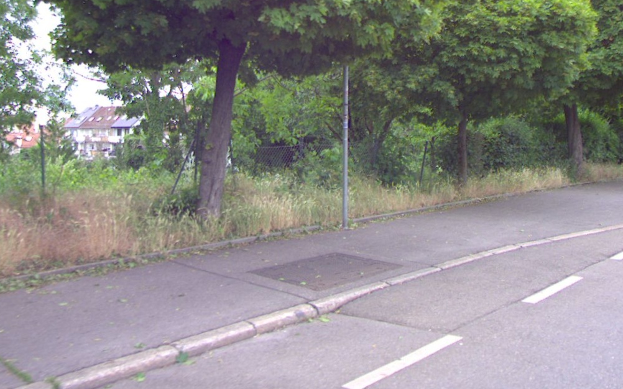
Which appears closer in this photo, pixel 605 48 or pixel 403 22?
pixel 403 22

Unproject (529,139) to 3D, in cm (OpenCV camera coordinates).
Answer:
(589, -152, 1853)

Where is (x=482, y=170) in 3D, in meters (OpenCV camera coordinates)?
(4.11, -0.62, 16.41)

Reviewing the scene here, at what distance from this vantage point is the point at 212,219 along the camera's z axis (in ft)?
27.2

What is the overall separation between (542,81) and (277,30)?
7.76m

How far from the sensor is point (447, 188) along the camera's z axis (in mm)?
13948

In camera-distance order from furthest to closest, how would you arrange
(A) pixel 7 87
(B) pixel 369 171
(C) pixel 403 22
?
1. (A) pixel 7 87
2. (B) pixel 369 171
3. (C) pixel 403 22

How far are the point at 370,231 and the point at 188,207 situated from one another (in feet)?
9.11

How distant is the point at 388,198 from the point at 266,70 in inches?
163

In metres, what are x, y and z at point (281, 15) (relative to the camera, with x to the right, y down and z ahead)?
(-0.31, -1.80, 6.42)

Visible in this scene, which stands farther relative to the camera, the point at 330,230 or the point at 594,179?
the point at 594,179

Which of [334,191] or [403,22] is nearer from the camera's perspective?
[403,22]

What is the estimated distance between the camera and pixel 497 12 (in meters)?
11.8

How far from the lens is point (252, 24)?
700cm

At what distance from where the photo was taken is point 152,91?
22.1 m

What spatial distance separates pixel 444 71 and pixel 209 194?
5.86 meters

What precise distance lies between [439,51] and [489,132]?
5.66 m

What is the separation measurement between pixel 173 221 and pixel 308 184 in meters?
3.15

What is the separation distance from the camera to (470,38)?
39.4ft

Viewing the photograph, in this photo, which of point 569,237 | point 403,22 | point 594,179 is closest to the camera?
point 403,22

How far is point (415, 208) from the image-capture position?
12.2 m

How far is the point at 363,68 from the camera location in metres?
12.9

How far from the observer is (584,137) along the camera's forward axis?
21336 mm
